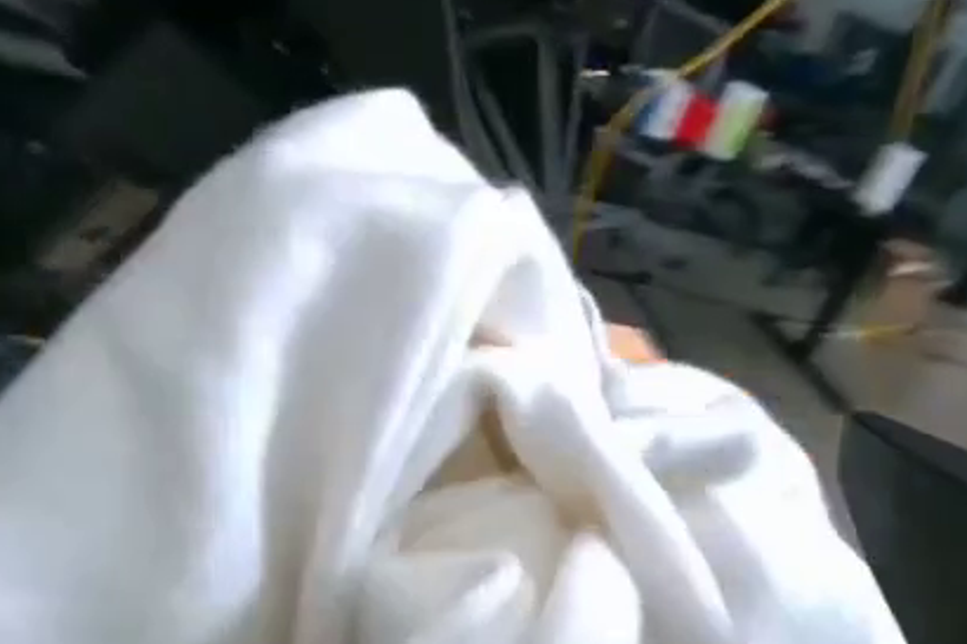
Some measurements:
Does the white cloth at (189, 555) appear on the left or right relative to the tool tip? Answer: left
